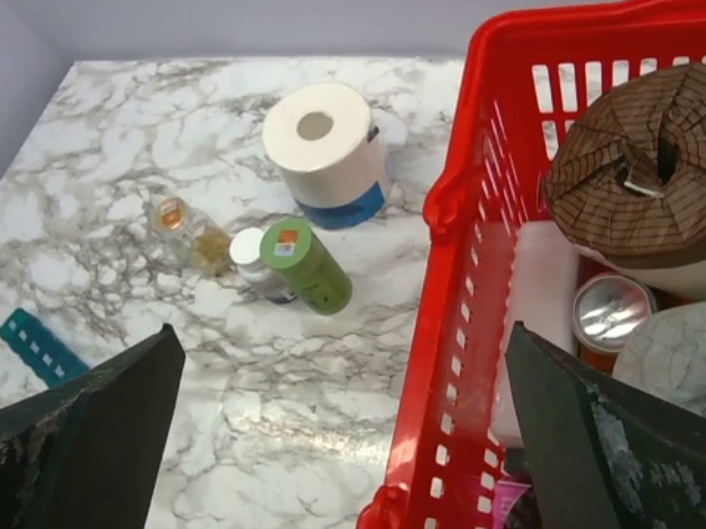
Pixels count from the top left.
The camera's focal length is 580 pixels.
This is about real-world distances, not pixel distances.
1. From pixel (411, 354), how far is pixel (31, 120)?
895 millimeters
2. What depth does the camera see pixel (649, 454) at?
75 millimeters
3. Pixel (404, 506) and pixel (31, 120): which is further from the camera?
pixel (31, 120)
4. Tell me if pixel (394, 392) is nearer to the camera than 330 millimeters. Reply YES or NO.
NO
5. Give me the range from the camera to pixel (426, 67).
687 millimeters
